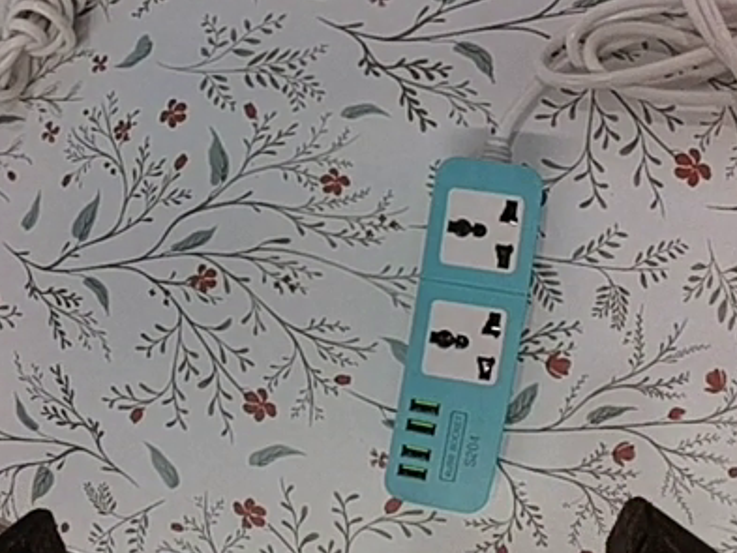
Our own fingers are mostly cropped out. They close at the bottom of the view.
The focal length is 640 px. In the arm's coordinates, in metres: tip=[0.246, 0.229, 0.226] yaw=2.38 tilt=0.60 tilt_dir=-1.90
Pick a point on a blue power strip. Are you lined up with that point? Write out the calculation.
Blue power strip: pixel (482, 233)
Where the gripper would land, going straight down: (454, 384)
Error right in the picture ~ 0.015 m
Error up in the picture ~ 0.065 m
Picture right, in the arm's axes = (cos(yaw), sin(yaw)) = (cos(2.38), sin(2.38)) = (-0.724, 0.690)
Picture up, in the arm's axes = (-sin(yaw), cos(yaw)) = (-0.690, -0.724)
Move = error right * picture right + error up * picture up = 0.015 * (-0.724, 0.690) + 0.065 * (-0.690, -0.724) = (-0.056, -0.037) m
Goal = tip + move = (0.246, 0.229) + (-0.056, -0.037) = (0.190, 0.192) m
Length of the move = sqrt((-0.056)**2 + (-0.037)**2) = 0.067 m
Lined up (within 0.02 m)? 0.067 >= 0.02, so no
